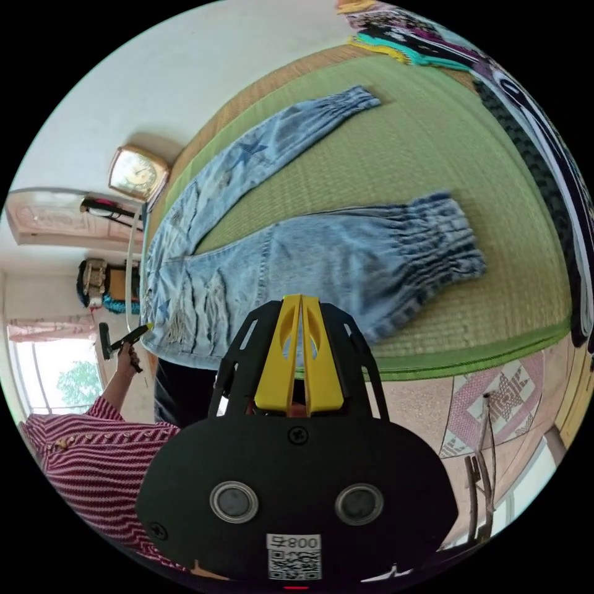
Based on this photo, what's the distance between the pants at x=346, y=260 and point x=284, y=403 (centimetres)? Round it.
Around 18 centimetres.
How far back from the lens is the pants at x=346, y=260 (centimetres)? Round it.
Around 20 centimetres.
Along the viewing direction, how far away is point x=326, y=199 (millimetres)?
Around 223 millimetres.
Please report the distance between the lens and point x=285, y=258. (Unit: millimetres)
Around 241 millimetres.
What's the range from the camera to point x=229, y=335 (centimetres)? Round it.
Around 30 centimetres.
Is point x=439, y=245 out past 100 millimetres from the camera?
Yes.
